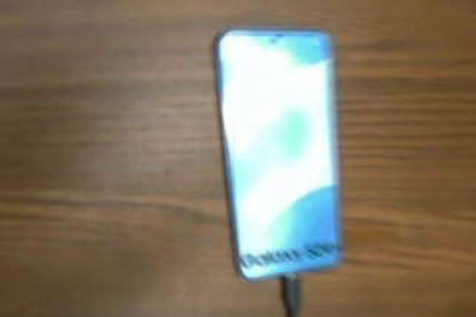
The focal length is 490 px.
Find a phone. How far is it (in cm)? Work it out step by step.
Pixel: (272, 61)
Opposite edges: (273, 30), (286, 274)
Apparent size = √((286 - 273)² + (274 - 30)²) = 244 px
True size ≈ 15.7 cm
Depth = focal length × true size / apparent size = 490 × 15.7 / 244 = 31.5 cm
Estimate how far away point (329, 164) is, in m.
0.330
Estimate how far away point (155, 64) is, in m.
0.285
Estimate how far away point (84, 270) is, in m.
0.286
